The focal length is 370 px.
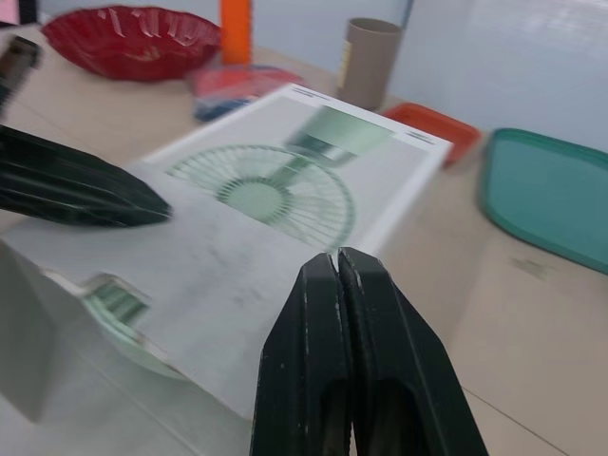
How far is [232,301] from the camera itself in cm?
15.1

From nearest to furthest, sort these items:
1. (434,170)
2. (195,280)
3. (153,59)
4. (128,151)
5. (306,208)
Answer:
(195,280) → (306,208) → (434,170) → (128,151) → (153,59)

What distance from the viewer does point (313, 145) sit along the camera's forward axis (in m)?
0.246

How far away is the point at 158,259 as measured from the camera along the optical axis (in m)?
0.161

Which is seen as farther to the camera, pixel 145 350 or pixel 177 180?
pixel 177 180

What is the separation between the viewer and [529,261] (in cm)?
32.8

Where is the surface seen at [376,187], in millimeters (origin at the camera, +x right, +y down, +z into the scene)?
(43, -25, 221)

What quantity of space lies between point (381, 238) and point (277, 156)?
86 millimetres

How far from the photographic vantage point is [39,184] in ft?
0.480

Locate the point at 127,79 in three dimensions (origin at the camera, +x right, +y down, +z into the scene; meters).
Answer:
(-0.230, -0.195, 0.482)

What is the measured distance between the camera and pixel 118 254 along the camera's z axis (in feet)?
0.524

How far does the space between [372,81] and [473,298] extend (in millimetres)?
324

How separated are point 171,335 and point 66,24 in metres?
0.562

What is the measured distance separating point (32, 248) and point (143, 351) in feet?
0.226

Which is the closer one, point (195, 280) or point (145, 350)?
point (145, 350)

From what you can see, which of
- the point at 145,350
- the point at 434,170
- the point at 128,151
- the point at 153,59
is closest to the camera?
the point at 145,350

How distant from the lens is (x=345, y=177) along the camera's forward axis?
22.4 cm

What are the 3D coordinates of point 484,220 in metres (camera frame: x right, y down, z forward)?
(0.176, -0.008, 0.362)

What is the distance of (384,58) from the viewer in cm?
47.0

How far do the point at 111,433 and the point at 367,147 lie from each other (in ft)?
0.725

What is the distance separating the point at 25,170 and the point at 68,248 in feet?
0.115

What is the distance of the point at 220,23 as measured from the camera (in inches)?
19.79

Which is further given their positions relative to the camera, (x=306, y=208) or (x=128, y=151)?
(x=128, y=151)
